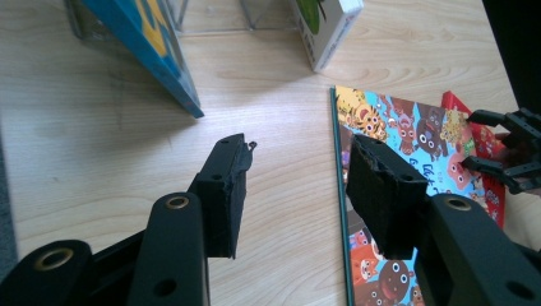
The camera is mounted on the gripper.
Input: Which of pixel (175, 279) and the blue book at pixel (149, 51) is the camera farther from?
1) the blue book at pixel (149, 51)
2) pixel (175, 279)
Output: 1
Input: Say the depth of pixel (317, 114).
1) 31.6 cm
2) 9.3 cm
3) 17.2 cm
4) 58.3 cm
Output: 1
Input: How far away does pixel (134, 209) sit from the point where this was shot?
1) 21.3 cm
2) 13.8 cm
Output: 1
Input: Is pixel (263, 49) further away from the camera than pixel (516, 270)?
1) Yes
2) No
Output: 1
